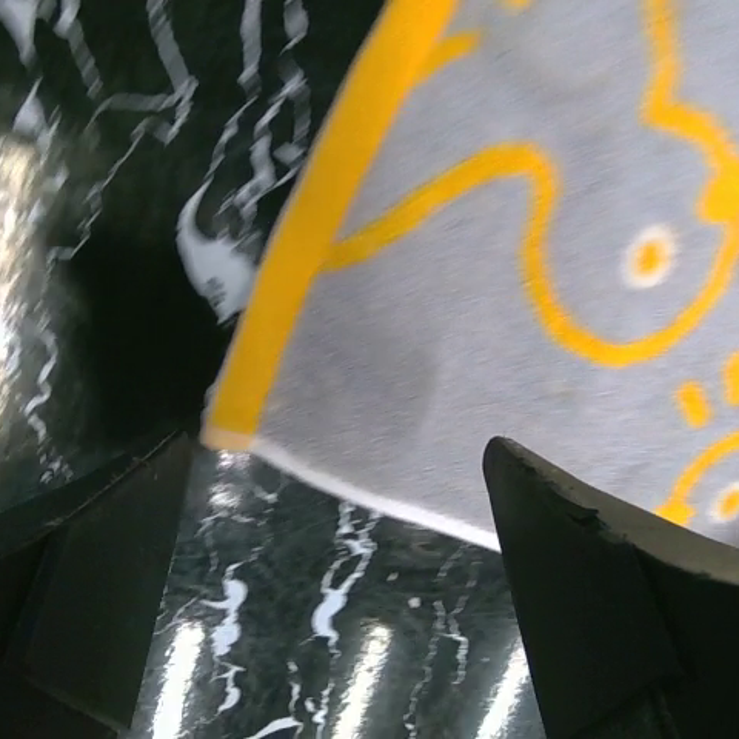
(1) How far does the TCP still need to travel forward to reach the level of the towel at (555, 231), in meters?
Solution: 0.064 meters or so.
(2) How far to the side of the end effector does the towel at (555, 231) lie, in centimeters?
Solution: 6.3 centimeters to the right to line up with the towel at (555, 231).
